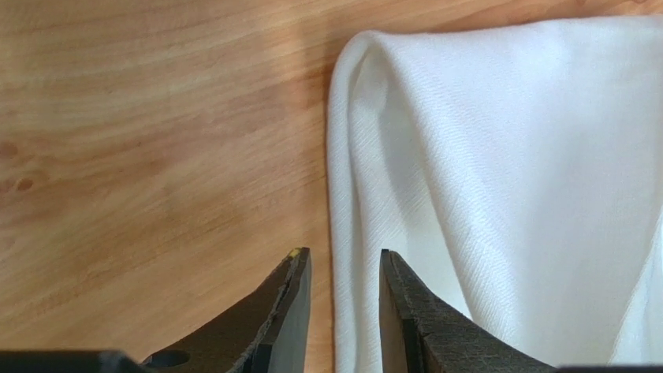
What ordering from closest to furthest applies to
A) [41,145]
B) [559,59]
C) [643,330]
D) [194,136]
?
[41,145]
[194,136]
[559,59]
[643,330]

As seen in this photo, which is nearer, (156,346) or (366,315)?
(156,346)

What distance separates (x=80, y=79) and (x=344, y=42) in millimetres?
97

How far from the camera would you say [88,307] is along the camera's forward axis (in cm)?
17.2

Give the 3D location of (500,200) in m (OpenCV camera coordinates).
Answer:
(0.086, 0.007, 0.259)

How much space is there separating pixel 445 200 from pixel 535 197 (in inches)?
3.46

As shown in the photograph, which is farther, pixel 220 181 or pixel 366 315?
pixel 366 315

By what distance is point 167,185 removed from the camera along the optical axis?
0.589 ft

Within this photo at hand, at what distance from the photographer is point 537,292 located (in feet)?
0.927

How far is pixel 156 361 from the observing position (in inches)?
2.83

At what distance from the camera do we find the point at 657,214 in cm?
32.4

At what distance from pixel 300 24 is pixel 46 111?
0.092 m

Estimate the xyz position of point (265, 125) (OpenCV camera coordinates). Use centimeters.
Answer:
(-2.5, -2.3, 19.4)

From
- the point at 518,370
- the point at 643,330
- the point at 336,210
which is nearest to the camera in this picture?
the point at 518,370

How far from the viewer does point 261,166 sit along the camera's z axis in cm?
19.6

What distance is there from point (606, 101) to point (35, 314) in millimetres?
301

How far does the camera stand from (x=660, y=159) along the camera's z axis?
0.324 meters

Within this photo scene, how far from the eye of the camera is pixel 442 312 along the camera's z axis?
9.6 cm

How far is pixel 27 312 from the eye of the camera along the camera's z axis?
6.42 inches

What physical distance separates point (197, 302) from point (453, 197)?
11.1 centimetres

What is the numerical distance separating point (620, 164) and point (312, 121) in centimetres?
21.3

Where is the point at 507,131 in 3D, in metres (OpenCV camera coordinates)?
(0.089, -0.028, 0.258)

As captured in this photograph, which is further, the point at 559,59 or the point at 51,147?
the point at 559,59
